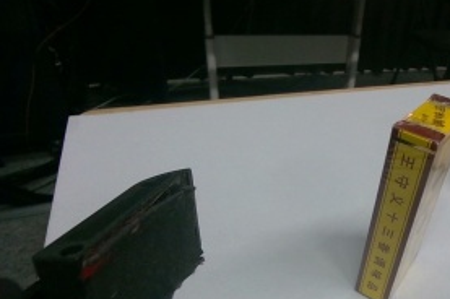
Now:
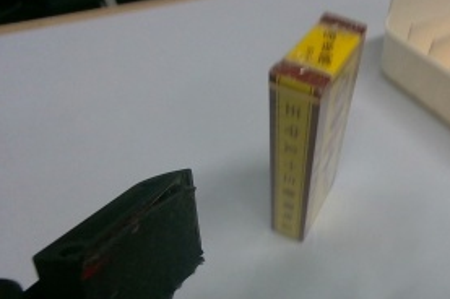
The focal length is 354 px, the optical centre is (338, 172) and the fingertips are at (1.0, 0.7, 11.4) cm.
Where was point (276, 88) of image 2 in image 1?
[396, 141]
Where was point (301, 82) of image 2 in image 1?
[420, 136]
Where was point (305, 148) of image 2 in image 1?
[411, 199]
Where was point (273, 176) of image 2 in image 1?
[372, 229]
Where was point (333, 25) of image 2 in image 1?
[442, 102]
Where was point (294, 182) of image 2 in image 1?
[392, 236]
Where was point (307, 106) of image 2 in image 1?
[422, 158]
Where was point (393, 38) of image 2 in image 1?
out of view
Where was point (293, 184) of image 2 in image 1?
[390, 238]
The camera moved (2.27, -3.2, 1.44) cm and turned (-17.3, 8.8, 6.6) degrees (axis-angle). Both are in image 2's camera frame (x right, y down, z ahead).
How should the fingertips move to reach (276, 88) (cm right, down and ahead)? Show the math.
Same point in image 1: (396, 141)
Lens distortion: small
Corrected for the turn = (396, 141) rotated by (17.3, -8.8, -6.6) degrees = (333, 24)
Shift in y = 24 - 88 = -64 px
Pixels from centre = 24 - 172 = -148 px
Depth = (focal length · move down - pixels from centre · move ahead) / shift = (354 · (-3.2) - (-148) · 1.44) / (-64) = (-1132.8 - (-213.12)) / (-64) = -919.68 / (-64) = 14.4 cm
Right of the camera = (x - centre x) · depth / focal length = (276 - 338) · 14.4 / 354 = -2.5 cm
Down from the camera = (y - centre y) · depth / focal length = (88 - 172) · 14.4 / 354 = -3.4 cm
Offset = (right, down, depth) - fingertips = (-2.5, -3.4, 14.4) - (1.0, 0.7, 11.4) = (-3.5, -4.1, 3.0) cm
Between the fingers? no
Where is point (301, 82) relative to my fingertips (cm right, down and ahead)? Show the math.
Same point in image 1: (420, 136)
Lens distortion: small
Corrected for the turn = (420, 136) rotated by (17.3, -8.8, -6.6) degrees = (357, 16)
Shift in y = 16 - 82 = -66 px
Pixels from centre = 16 - 172 = -156 px
Depth = (focal length · move down - pixels from centre · move ahead) / shift = (354 · (-3.2) - (-156) · 1.44) / (-66) = (-1132.8 - (-224.64)) / (-66) = -908.16 / (-66) = 13.8 cm
Right of the camera = (x - centre x) · depth / focal length = (301 - 338) · 13.8 / 354 = -1.4 cm
Down from the camera = (y - centre y) · depth / focal length = (82 - 172) · 13.8 / 354 = -3.5 cm
Offset = (right, down, depth) - fingertips = (-1.4, -3.5, 13.8) - (1.0, 0.7, 11.4) = (-2.4, -4.2, 2.4) cm
Between the fingers? no
